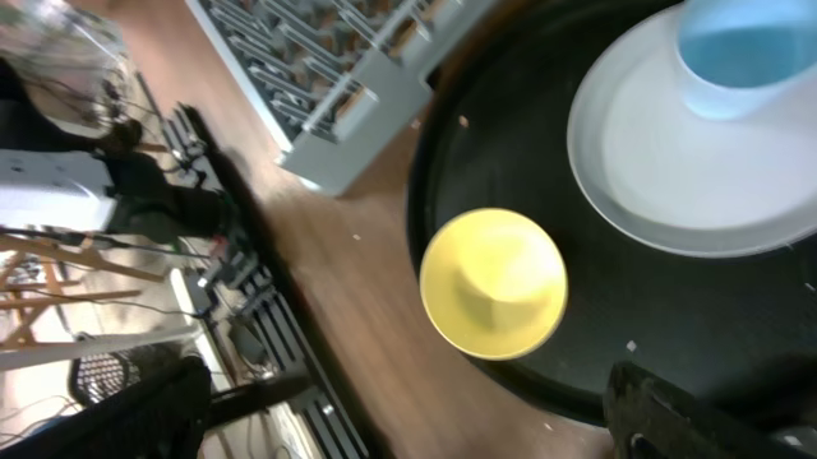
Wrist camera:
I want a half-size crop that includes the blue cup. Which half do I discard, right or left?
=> left
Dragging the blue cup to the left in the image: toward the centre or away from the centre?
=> toward the centre
